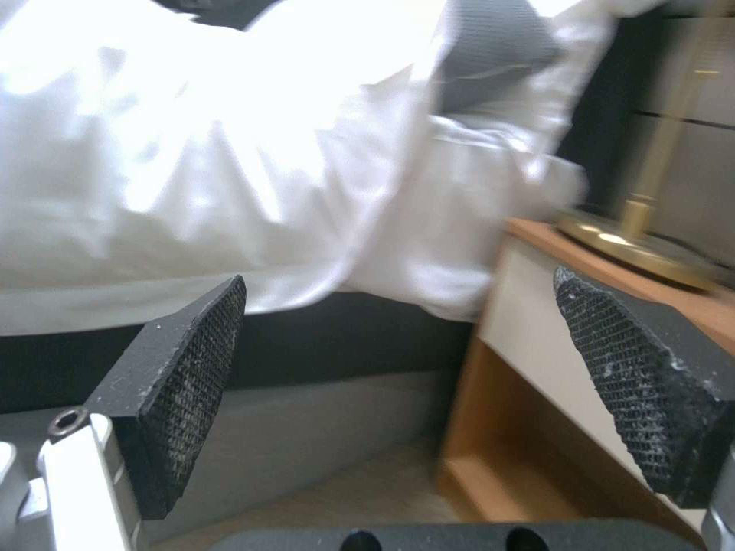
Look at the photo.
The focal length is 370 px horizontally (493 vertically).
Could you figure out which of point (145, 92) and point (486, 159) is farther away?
Point (486, 159).
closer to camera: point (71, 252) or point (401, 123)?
Point (71, 252).
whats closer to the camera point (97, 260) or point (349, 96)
Point (97, 260).
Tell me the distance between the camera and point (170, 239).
15.5 inches.
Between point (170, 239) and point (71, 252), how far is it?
3.5 inches.
